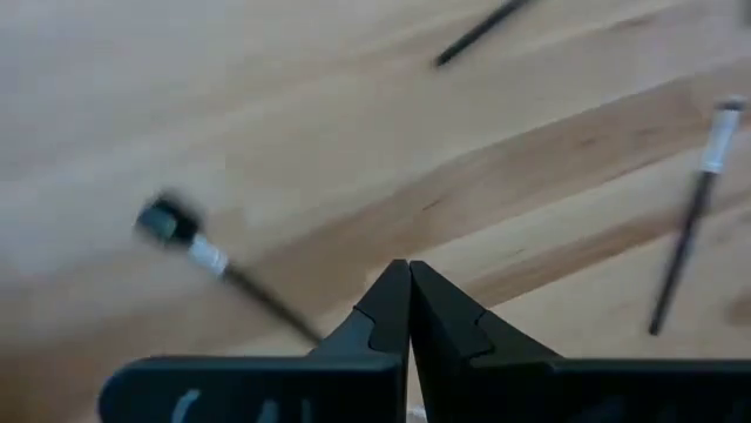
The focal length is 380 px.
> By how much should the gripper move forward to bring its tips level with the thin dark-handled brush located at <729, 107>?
14.6 centimetres.
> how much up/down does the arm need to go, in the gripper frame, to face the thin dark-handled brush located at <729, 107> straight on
3.8 centimetres up.
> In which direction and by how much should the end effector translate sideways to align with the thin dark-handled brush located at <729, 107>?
20.7 centimetres right.
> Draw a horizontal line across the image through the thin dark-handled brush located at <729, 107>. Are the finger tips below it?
Yes.
